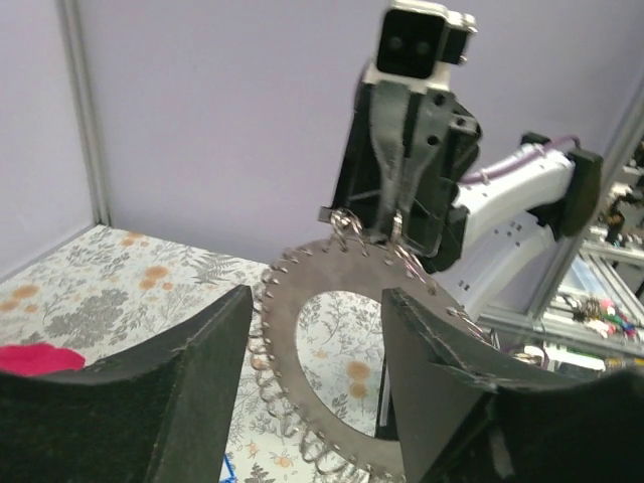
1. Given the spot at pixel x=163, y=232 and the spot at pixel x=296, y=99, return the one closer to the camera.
The spot at pixel x=296, y=99.
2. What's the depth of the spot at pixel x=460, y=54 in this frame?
Around 10.0 inches.
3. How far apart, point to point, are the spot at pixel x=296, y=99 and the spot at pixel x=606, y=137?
Around 21.6 inches.
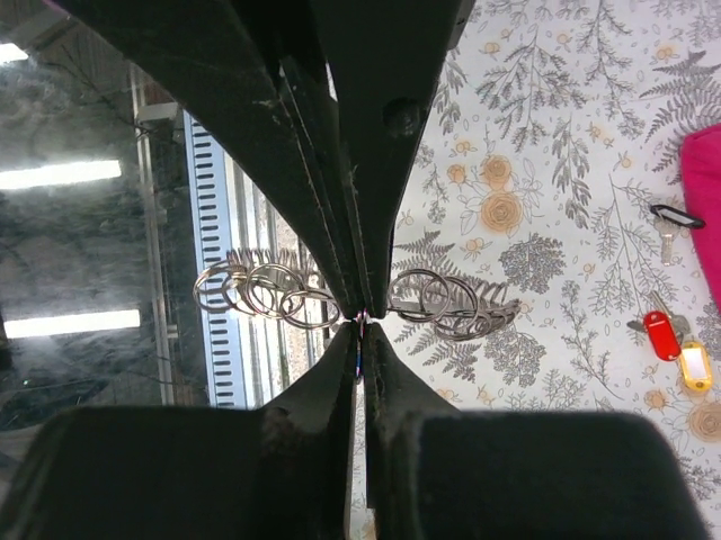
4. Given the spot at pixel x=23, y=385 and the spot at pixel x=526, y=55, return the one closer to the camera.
The spot at pixel x=526, y=55.
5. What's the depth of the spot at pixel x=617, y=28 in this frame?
Around 16.4 inches.
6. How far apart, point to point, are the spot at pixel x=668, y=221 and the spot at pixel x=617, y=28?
Around 7.5 inches.
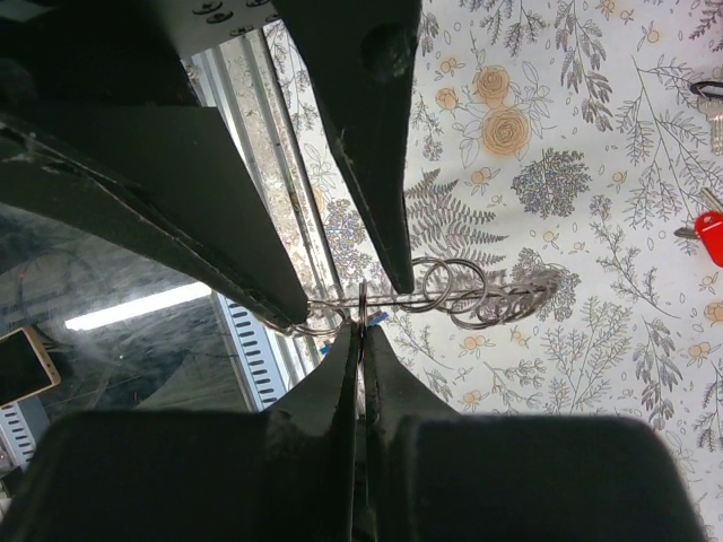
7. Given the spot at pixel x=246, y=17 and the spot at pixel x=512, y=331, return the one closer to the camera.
The spot at pixel x=246, y=17.
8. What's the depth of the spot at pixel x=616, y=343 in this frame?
Around 15.6 inches.
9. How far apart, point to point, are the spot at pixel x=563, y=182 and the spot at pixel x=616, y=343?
Around 6.1 inches.
